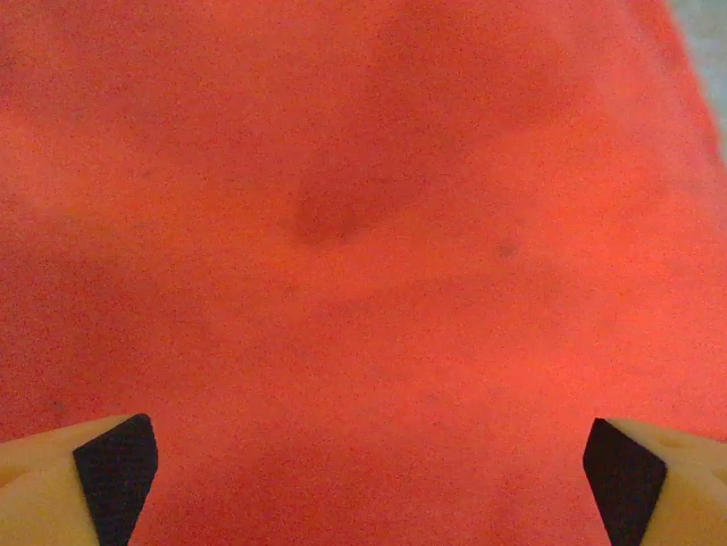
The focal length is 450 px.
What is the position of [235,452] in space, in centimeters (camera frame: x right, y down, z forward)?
(-3.9, 5.5, 13.5)

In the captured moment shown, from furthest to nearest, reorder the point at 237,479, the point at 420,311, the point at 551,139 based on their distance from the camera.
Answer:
the point at 551,139 > the point at 420,311 > the point at 237,479

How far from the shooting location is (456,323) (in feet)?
0.54

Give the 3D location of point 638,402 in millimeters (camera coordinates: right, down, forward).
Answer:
(124, 58, 200)

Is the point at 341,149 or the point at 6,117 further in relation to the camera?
the point at 341,149

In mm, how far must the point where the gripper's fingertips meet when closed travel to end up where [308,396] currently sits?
53

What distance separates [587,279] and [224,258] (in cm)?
14.7

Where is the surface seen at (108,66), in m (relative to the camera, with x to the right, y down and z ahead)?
(-0.071, -0.057, 0.123)

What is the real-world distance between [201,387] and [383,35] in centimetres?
13.0

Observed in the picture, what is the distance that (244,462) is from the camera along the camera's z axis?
136 millimetres

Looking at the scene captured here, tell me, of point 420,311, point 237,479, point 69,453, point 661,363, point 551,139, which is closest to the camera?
point 69,453

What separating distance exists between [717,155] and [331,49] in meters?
0.20

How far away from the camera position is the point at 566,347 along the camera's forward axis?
0.18 meters

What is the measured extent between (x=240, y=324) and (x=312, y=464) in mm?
52

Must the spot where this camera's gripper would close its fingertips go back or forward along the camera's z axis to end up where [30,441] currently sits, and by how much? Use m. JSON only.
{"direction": "back", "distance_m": 0.018}

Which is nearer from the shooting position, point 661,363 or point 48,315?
point 48,315

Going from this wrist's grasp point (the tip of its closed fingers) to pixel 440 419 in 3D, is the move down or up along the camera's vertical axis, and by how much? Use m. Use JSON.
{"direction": "down", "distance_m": 0.023}

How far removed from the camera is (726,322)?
223 mm

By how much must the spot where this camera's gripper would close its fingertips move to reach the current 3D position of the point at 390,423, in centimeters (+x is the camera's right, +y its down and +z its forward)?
(0.8, 2.2, 5.9)

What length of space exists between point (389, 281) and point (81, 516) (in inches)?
4.12

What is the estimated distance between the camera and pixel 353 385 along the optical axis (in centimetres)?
15.0

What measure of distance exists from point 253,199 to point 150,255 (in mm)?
34

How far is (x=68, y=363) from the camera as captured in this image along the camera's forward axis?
11.9 cm

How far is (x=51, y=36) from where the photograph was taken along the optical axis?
0.12 meters

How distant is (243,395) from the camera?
0.447ft

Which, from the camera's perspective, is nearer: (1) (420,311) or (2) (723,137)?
(1) (420,311)

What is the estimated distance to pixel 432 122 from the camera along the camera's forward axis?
0.16 meters
